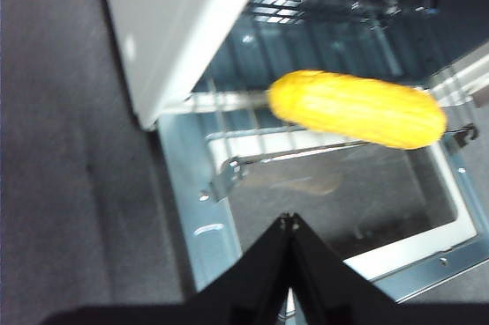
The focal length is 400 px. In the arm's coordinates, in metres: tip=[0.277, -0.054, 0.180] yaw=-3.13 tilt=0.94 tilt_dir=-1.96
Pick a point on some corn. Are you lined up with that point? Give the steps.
Corn: pixel (357, 109)
Where the gripper would land if lowered straight down: (167, 302)
Error right in the picture ≈ 0.084 m
Error up in the picture ≈ 0.113 m
Picture right, in the arm's axes = (cos(yaw), sin(yaw)) = (cos(-3.13), sin(-3.13)) = (-1.000, -0.012)
Picture up, in the arm's axes = (-sin(yaw), cos(yaw)) = (0.012, -1.000)
Move = error right × picture right + error up × picture up = 0.084 × (-1.000, -0.012) + 0.113 × (0.012, -1.000) = (-0.083, -0.114) m
Goal = tip + move = (0.277, -0.054) + (-0.083, -0.114) = (0.194, -0.168) m
Distance to move = √((-0.083)² + (-0.114)²) = 0.141 m
Lined up (within 0.02 m)? 0.141 ≥ 0.02, so no
